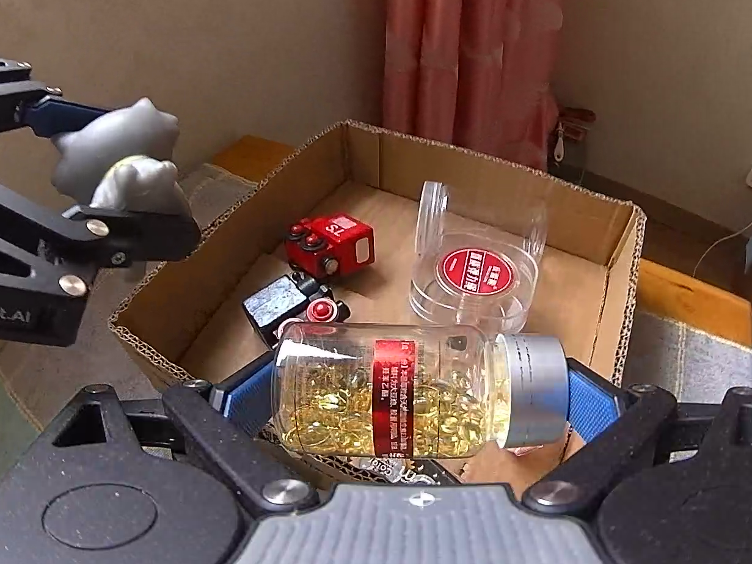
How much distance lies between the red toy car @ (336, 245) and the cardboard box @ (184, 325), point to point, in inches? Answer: Approximately 4.5 in
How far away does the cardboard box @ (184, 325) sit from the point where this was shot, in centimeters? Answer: Approximately 26.0 cm
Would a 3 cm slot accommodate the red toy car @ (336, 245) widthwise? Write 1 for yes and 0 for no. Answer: 0
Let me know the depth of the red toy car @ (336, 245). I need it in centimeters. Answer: Approximately 29.5 cm
